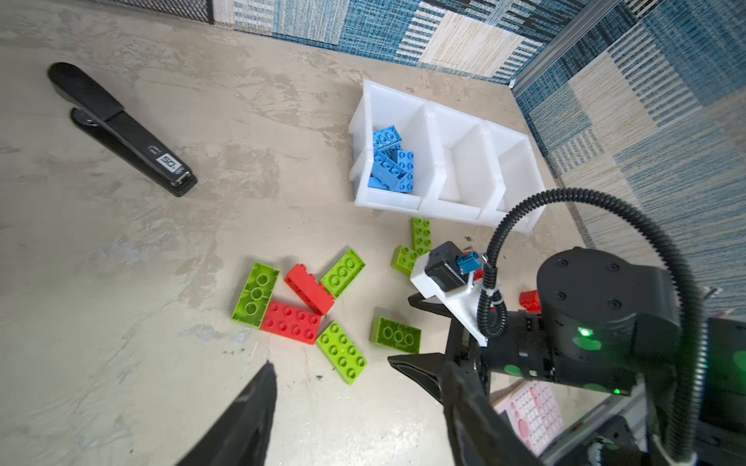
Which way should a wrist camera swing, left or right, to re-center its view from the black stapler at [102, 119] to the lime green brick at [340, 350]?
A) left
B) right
B
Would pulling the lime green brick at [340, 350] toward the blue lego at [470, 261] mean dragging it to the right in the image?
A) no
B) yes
B
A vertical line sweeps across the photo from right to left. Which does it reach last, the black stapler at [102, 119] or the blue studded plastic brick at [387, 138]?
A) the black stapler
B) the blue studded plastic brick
A
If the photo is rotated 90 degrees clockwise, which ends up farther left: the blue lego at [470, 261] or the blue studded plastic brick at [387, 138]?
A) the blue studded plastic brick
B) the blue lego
B
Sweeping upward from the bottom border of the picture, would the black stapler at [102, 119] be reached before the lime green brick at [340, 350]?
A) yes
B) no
B
